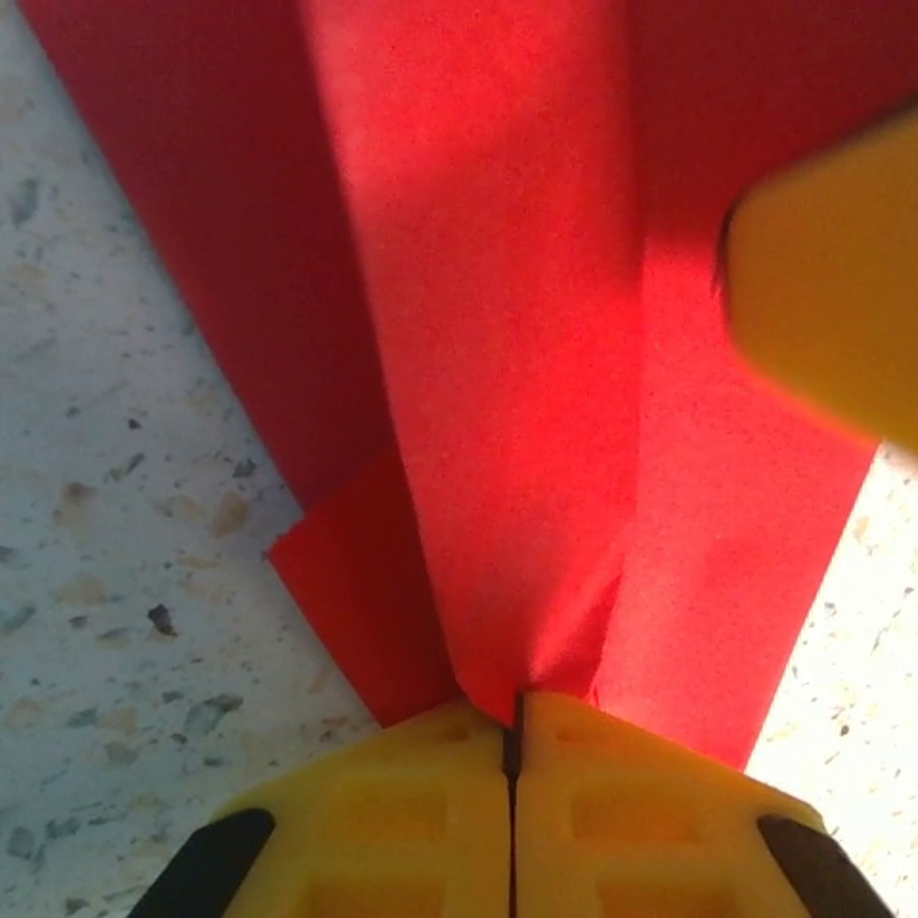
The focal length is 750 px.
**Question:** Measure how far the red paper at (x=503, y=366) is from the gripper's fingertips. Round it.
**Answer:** About 2 in.

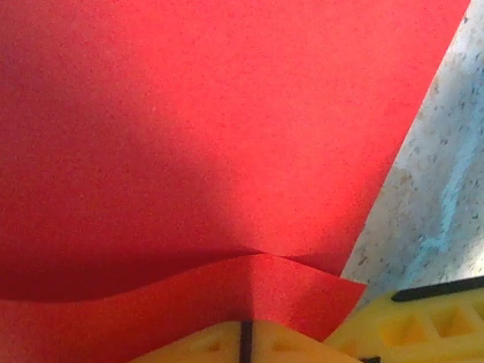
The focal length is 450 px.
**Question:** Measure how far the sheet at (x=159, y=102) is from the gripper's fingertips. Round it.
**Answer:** About 2 in.

